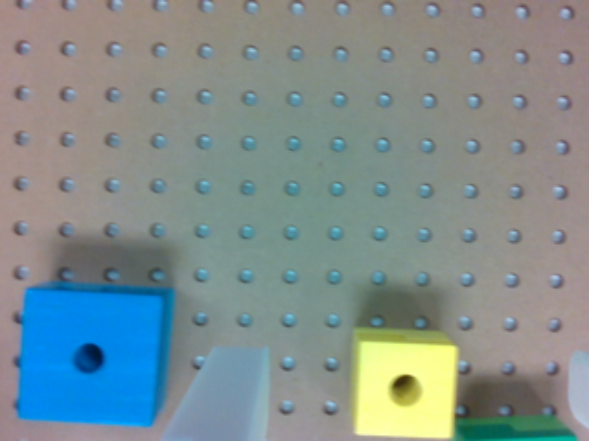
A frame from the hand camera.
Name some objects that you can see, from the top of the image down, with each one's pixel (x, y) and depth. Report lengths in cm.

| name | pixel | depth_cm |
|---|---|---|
| blue block | [91, 353] | 30.0 |
| yellow block | [404, 383] | 31.0 |

